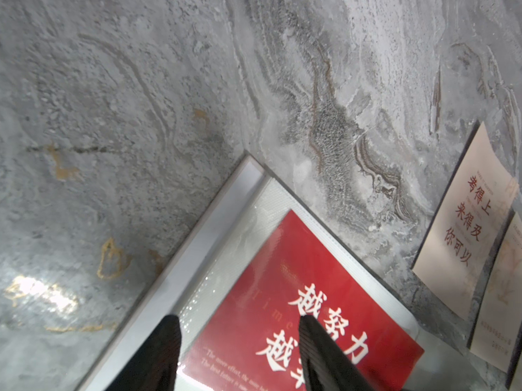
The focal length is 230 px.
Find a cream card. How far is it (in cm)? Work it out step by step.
Position in the image: (471, 214)
Edges: (438, 297), (494, 154)
Apparent size = √((494 - 438)² + (297 - 154)²) = 154 px
Physical size ≈ 14.2 cm
Distance = focal length · physical size / apparent size = 230 · 14.2 / 154 = 21.2 cm
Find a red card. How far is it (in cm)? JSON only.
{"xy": [243, 356], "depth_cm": 12.2}
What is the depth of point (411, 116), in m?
0.176
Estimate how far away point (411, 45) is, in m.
0.172
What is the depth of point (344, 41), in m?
0.148
